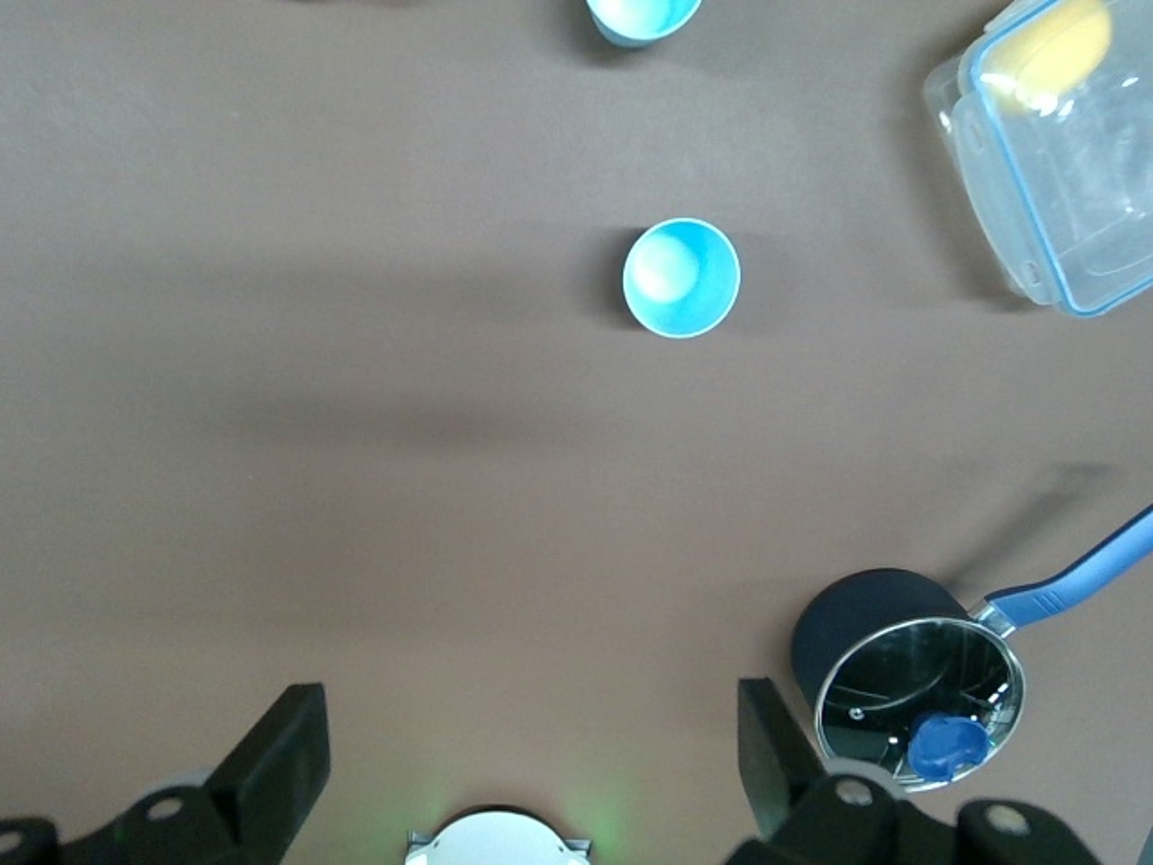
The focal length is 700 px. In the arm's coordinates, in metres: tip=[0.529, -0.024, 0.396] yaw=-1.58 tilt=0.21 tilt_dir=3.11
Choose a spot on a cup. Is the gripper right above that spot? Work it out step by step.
Cup: pixel (681, 269)
Going straight down, the gripper lands at: (563, 348)
Gap right in the picture ≈ 0.088 m
Gap up in the picture ≈ 0.060 m
Picture right, in the arm's axes = (cos(yaw), sin(yaw)) = (cos(-1.58), sin(-1.58)) = (-0.009, -1.000)
Picture up, in the arm's axes = (-sin(yaw), cos(yaw)) = (1.000, -0.009)
Move = gap right × picture right + gap up × picture up = 0.088 × (-0.009, -1.000) + 0.060 × (1.000, -0.009) = (0.059, -0.089) m
New position = tip + move = (0.529, -0.024) + (0.059, -0.089) = (0.588, -0.113) m
Length of the move = √(0.059² + (-0.089)²) = 0.107 m
Lined up (within 0.02 m)? 0.107 ≥ 0.02, so no
